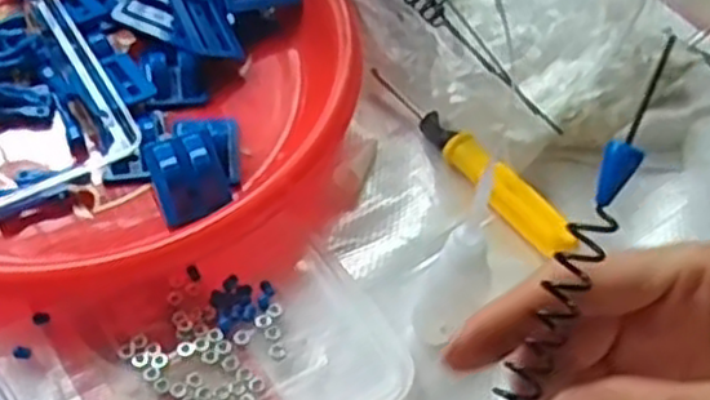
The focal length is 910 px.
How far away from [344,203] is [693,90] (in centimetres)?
20.4

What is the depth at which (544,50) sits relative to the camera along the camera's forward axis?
49.8 cm

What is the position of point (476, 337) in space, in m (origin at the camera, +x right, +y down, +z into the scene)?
(0.032, 0.037, 0.248)

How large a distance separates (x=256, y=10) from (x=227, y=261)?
0.581 feet

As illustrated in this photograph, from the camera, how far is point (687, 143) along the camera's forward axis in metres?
0.493

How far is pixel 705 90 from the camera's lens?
521mm

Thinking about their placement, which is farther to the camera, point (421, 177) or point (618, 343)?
point (421, 177)

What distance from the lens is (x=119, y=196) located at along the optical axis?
448 mm

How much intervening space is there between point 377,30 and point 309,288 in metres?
0.157

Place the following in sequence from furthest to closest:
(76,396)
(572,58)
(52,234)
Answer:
1. (572,58)
2. (52,234)
3. (76,396)

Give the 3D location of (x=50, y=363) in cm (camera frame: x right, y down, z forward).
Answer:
(-13.3, 7.1, 38.4)

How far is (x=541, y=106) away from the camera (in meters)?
0.476

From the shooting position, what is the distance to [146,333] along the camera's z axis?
39.5 centimetres

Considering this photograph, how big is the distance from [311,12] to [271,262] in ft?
0.544

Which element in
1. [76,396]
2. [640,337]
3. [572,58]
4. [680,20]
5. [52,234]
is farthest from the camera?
[680,20]

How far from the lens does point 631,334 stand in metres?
0.272

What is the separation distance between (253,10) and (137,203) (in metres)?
0.145

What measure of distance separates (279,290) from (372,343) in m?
0.049

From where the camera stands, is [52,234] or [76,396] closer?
[76,396]

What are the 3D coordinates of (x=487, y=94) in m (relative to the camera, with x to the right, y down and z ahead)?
(0.064, -0.051, 0.463)

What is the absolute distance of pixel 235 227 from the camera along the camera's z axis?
1.388 feet

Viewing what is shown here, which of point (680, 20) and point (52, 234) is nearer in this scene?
point (52, 234)

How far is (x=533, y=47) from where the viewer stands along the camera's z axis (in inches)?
19.66
